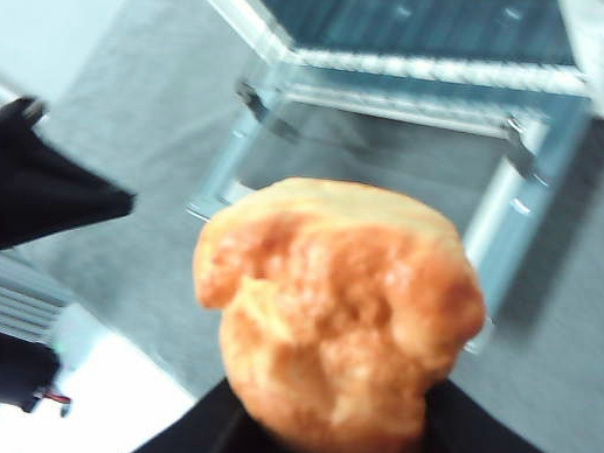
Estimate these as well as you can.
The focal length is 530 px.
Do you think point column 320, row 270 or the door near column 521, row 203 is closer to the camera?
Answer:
Going with point column 320, row 270.
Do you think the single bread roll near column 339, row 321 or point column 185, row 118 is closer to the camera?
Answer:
Going with the single bread roll near column 339, row 321.
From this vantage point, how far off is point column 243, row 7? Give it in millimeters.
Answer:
I'd say 445 mm.
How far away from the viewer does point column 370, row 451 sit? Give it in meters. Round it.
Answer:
The camera is 0.08 m from point column 370, row 451.
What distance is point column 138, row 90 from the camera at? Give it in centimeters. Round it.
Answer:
Its depth is about 71 cm.
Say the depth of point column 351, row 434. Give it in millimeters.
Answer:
Point column 351, row 434 sits about 76 mm away.
